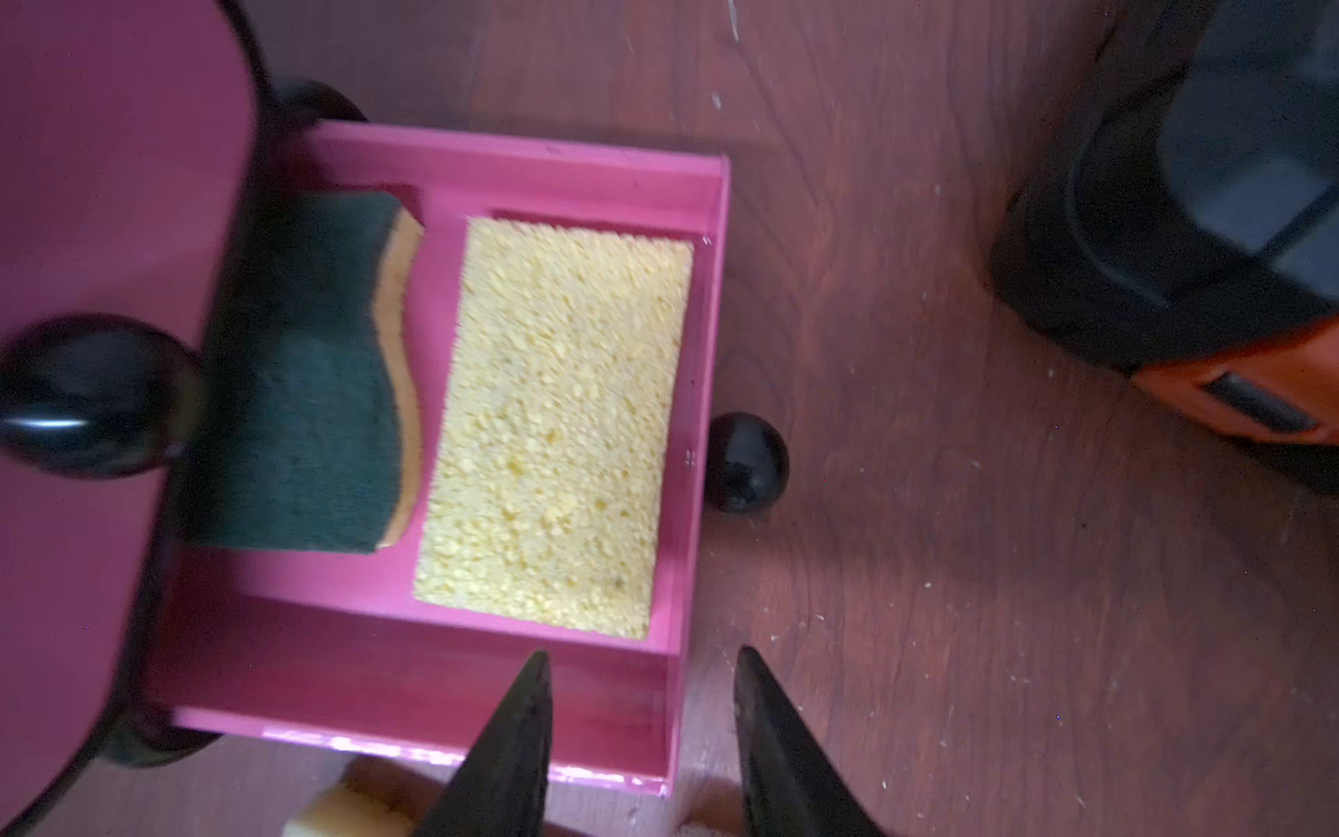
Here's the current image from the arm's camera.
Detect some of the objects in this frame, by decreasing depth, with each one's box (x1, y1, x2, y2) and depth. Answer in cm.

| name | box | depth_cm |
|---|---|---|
| pink drawer box | [144, 123, 729, 795] | 15.7 |
| yellow sponge | [415, 219, 693, 638] | 15.5 |
| green scrub sponge | [180, 193, 422, 552] | 15.1 |

